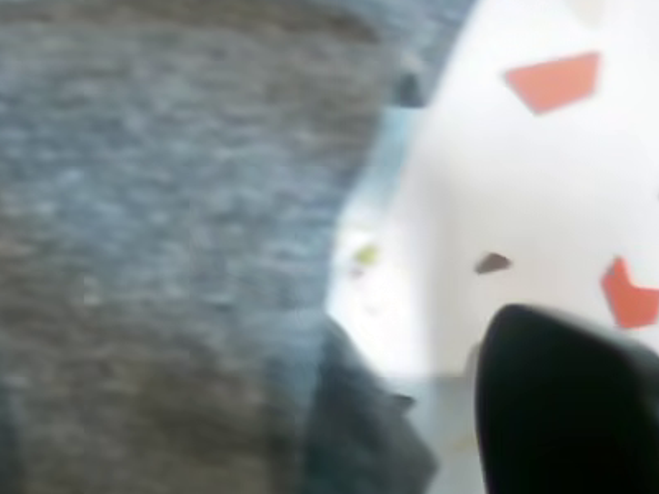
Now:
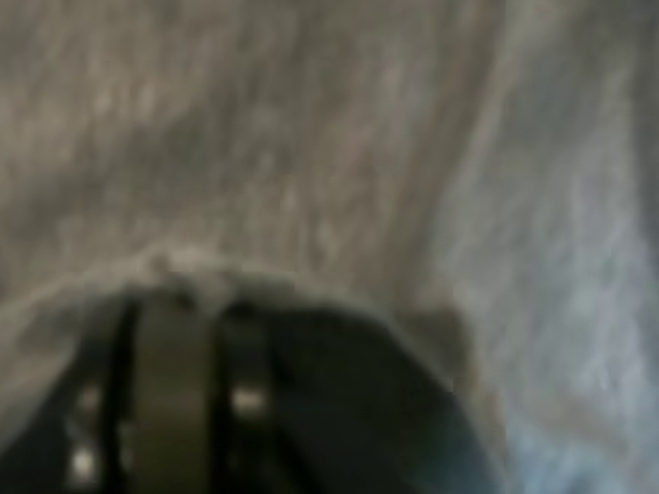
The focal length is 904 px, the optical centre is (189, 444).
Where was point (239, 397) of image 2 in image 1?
moved
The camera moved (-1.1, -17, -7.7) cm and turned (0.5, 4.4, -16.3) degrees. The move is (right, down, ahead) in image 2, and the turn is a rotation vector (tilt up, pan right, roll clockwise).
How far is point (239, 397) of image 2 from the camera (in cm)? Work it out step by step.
Match in image 1: it moved, so can't triangulate
Depth by eye ≈ 9.6 cm
